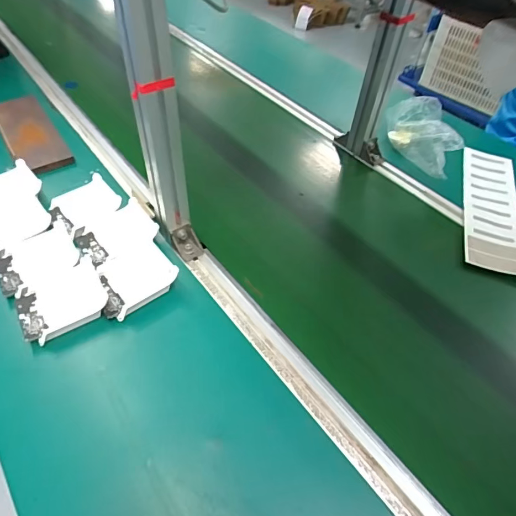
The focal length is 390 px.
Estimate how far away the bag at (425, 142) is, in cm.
81.0
